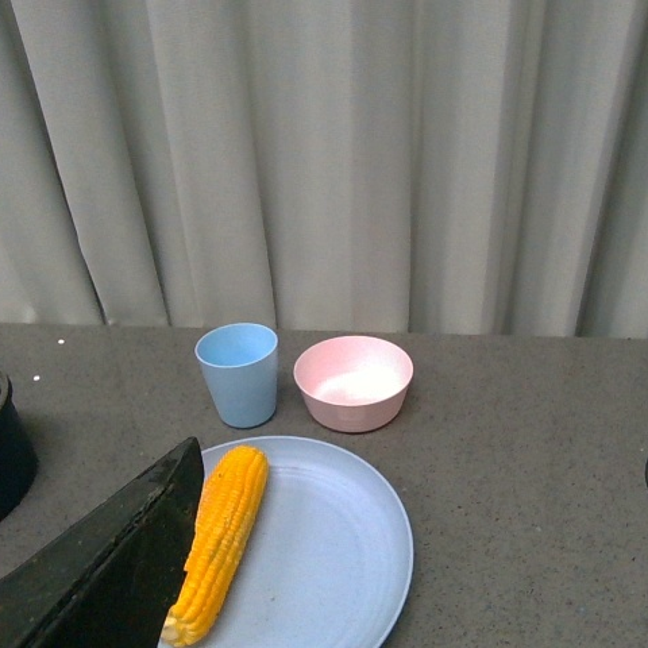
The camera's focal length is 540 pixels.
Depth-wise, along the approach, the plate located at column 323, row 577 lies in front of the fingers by 16.8 cm.
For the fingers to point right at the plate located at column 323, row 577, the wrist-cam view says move down.
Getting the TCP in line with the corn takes 11.3 cm left and 23.7 cm down.
